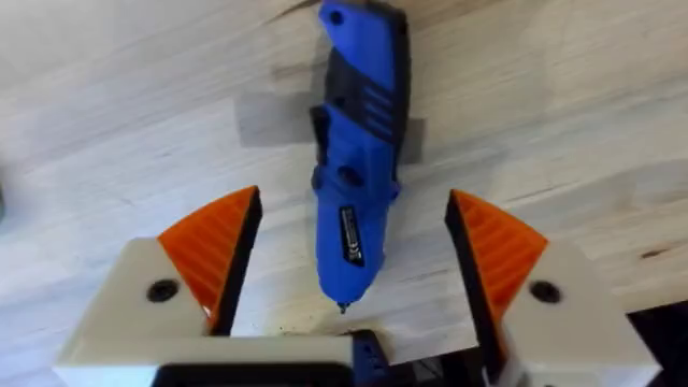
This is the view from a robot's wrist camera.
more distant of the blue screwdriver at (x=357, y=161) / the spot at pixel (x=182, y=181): spot at pixel (x=182, y=181)
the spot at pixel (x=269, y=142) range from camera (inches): 10.1
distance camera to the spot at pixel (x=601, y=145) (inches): 10.6
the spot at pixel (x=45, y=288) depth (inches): 12.7
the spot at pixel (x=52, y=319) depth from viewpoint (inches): 13.5
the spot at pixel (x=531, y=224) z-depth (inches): 12.0
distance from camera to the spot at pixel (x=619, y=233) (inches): 12.4
